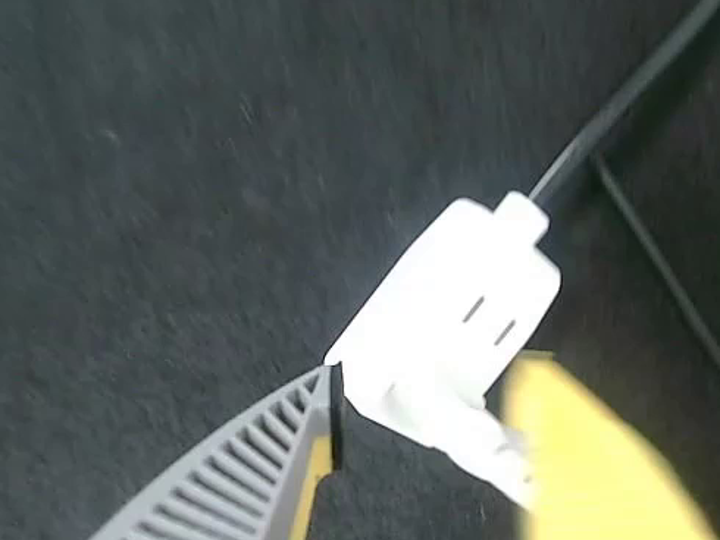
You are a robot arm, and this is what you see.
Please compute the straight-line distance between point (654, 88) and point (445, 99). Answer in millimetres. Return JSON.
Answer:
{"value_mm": 47}
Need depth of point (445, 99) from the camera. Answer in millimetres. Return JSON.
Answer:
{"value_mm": 159}
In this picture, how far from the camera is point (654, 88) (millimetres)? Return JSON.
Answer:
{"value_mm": 154}
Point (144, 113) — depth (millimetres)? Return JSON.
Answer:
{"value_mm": 168}
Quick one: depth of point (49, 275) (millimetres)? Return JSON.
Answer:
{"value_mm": 173}
